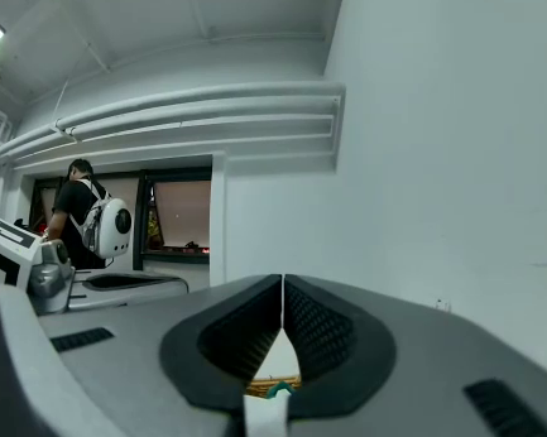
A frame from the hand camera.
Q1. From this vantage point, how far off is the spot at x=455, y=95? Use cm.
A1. 30.0 cm

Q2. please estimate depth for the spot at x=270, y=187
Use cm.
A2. 141.5 cm

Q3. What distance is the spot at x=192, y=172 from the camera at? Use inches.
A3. 63.7 in

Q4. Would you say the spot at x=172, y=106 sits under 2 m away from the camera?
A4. yes

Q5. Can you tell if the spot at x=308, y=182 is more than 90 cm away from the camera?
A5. yes

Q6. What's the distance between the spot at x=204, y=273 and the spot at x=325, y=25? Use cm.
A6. 270.5 cm

